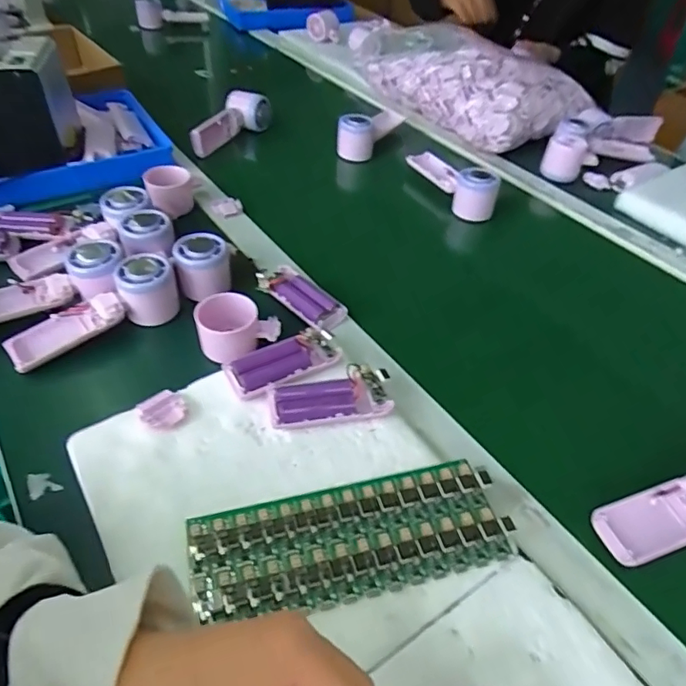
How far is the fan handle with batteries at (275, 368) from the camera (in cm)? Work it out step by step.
Opposite edges: (228, 381), (331, 339)
Actual size ~ 10.2 cm
Apparent size = sqrt((331 - 228)**2 + (381 - 339)**2) = 111 px
Focal length ~ 520 px
Depth = focal length * actual size / apparent size = 520 * 10.2 / 111 = 47.8 cm
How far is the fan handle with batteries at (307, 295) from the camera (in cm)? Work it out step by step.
Opposite edges: (263, 271), (338, 325)
Actual size ~ 10.0 cm
Apparent size = sqrt((338 - 263)**2 + (325 - 271)**2) = 92 px
Depth = focal length * actual size / apparent size = 520 * 10.0 / 92 = 56.5 cm
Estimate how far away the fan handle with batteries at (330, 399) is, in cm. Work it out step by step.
Opposite edges: (268, 396), (388, 379)
Actual size ~ 10.6 cm
Apparent size = sqrt((388 - 268)**2 + (396 - 379)**2) = 121 px
Depth = focal length * actual size / apparent size = 520 * 10.6 / 121 = 45.6 cm
